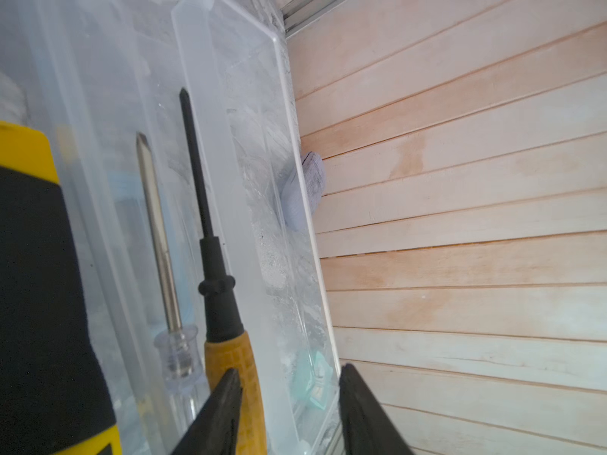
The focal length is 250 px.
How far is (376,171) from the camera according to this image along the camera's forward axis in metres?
0.481

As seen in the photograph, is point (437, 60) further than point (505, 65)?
Yes

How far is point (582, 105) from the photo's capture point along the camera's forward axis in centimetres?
35.8

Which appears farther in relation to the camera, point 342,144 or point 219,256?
point 342,144

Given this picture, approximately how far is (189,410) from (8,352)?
0.071 m

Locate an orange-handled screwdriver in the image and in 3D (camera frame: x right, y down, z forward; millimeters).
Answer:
(218, 307), at (-37, 33, 108)

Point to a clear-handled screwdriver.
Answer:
(161,252)

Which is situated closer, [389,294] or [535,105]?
[535,105]

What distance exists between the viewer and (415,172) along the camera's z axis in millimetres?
453

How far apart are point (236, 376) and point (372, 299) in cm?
45.2

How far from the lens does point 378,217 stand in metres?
0.486

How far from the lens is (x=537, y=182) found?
384 millimetres

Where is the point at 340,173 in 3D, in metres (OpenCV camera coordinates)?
(0.070, -0.098, 0.511)

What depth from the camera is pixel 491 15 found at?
39.1 cm

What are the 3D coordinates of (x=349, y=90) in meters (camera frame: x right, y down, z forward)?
(0.085, -0.239, 0.489)

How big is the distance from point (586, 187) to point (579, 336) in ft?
0.637

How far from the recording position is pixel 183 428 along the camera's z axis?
115mm

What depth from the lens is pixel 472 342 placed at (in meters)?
0.435

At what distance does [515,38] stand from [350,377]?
1.650 feet
